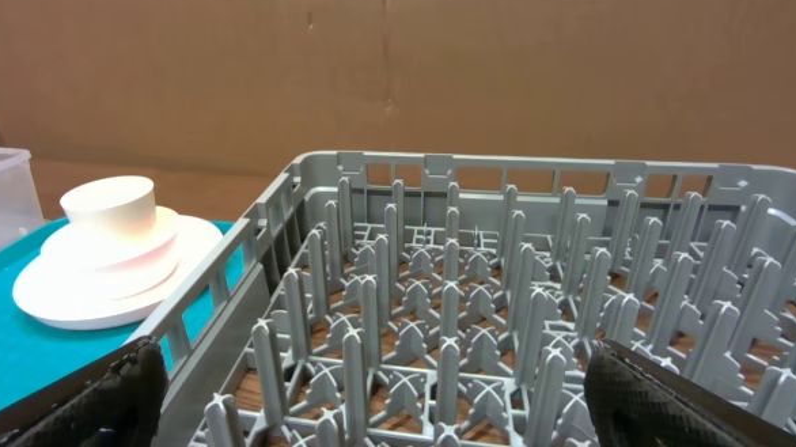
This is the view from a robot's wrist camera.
Relative to my gripper, is the teal tray near (11,353) on the left or the right? Tell me briefly.
=> To reach the teal tray near (11,353), the hand has to go left.
Would the gripper still be short of the teal tray near (11,353) after advancing 40cm in the direction it points?
=> No
